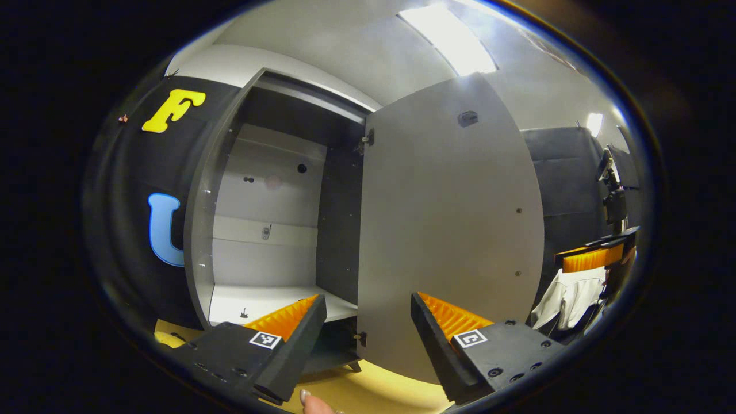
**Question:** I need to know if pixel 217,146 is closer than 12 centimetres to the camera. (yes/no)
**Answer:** No

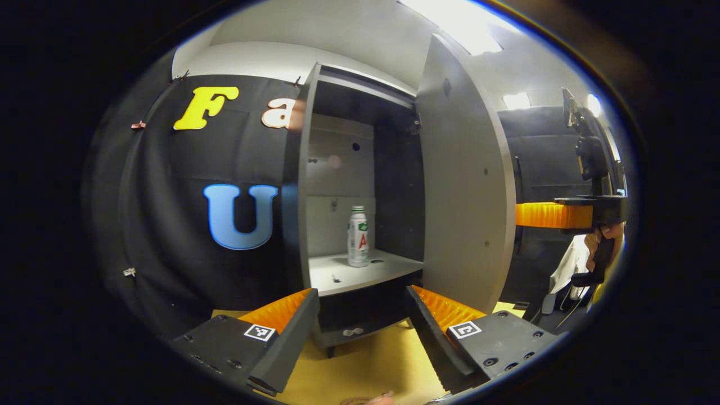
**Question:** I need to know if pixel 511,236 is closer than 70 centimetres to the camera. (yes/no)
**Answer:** Yes

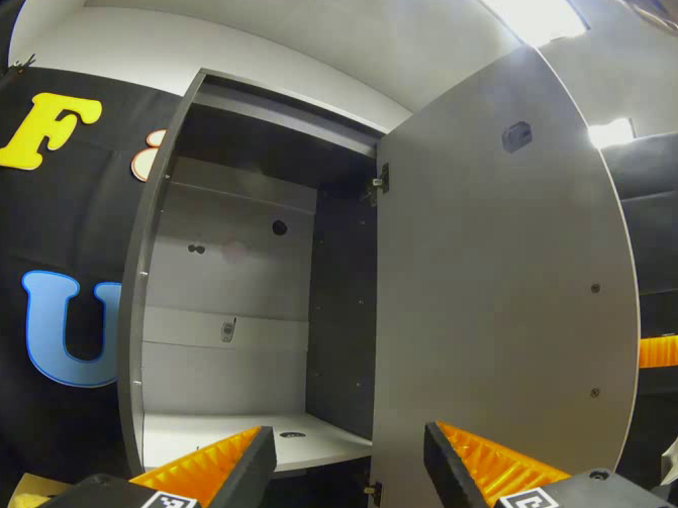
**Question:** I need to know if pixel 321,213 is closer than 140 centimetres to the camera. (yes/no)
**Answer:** Yes

